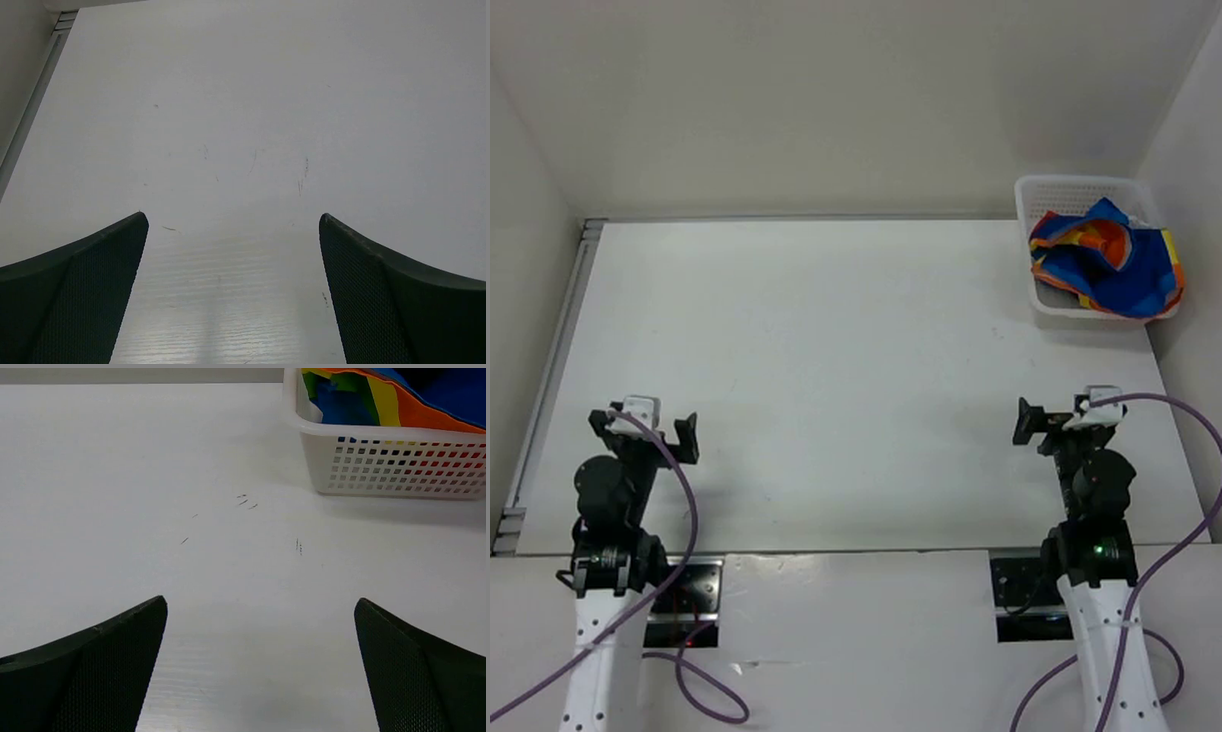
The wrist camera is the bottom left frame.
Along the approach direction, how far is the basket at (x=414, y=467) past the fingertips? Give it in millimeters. 194 millimeters
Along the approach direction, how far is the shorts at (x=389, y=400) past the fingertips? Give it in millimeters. 210 millimeters
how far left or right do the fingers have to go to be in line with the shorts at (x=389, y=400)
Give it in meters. Right by 0.107 meters
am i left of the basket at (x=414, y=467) Yes
